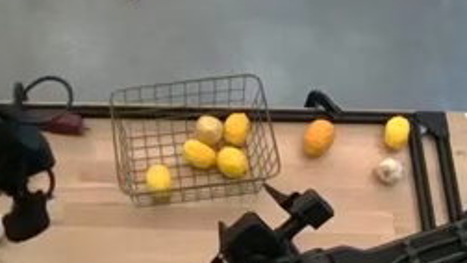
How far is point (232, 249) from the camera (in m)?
0.691
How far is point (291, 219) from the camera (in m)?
0.732
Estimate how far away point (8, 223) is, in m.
0.829
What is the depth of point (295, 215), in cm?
71.8
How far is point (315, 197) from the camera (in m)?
0.710
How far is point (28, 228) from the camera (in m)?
0.817
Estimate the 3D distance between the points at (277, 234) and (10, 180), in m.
0.365
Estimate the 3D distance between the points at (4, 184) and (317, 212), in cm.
41.7
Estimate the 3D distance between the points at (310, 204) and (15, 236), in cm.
40.6
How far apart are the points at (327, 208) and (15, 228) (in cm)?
42.3
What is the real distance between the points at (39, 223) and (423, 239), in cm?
49.1
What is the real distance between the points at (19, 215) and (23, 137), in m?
0.147
